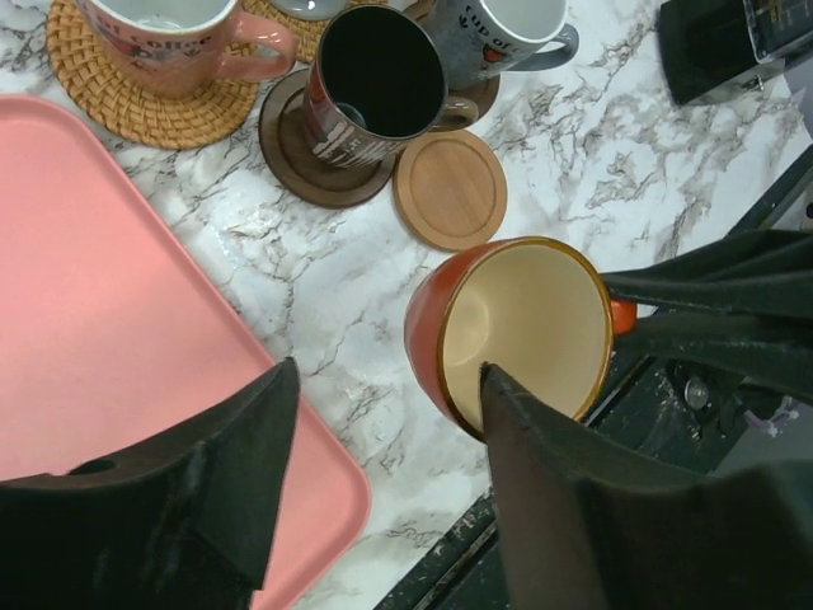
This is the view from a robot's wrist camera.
Give the distance from the end effector fingertips to the pink tray located at (122, 343).
(A) 0.040 m
(B) 0.019 m
(C) 0.087 m
(D) 0.189 m
D
How much does the wrist need to advance for the fingertips to be even with the woven coaster located at (201, 120)?
(A) 0.459 m
(B) 0.185 m
(C) 0.291 m
B
To grab the pink cup located at (168, 45), do I steer left or right?
(A) right
(B) left
B
Would you say the woven coaster located at (201, 120) is left or right of the gripper?
(A) left
(B) right
A
If the gripper moves 0.2 m in the direction it points, is it still short of the pink cup located at (168, 45), or not?
(A) No
(B) Yes
A
